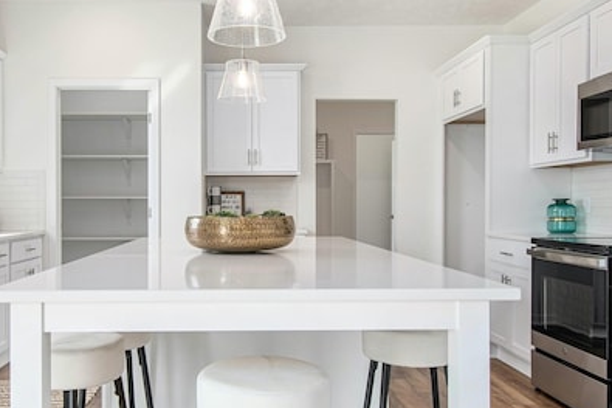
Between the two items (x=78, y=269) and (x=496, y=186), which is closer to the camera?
(x=78, y=269)

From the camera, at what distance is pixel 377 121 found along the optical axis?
7873 mm

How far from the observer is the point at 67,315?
128cm

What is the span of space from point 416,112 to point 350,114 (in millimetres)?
2387

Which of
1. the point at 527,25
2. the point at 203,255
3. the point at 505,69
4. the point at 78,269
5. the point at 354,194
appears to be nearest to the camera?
the point at 78,269

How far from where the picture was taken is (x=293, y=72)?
16.9 ft

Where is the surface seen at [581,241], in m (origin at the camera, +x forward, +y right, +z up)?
(3.31, 1.44, -0.20)

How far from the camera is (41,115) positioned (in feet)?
14.9

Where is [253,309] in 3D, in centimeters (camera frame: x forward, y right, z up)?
(132, -12, -24)

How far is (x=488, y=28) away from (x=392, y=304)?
4.74 metres

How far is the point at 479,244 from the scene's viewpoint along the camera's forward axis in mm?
5502

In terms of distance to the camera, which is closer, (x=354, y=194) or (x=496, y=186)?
(x=496, y=186)

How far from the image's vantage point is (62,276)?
4.84ft

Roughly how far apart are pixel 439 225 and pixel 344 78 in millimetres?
1570

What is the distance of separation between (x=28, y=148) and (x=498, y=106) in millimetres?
3550

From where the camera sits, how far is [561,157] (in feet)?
13.1

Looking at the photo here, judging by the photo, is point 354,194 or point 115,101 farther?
point 354,194

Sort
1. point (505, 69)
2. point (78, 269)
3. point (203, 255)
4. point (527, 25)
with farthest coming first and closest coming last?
point (527, 25) > point (505, 69) > point (203, 255) > point (78, 269)

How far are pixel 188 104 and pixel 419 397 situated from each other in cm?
274

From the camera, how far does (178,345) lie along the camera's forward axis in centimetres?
237

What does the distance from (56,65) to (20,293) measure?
150 inches

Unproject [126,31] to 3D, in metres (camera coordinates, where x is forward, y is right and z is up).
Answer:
(4.62, -1.43, 1.37)

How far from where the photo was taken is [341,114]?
25.7 ft
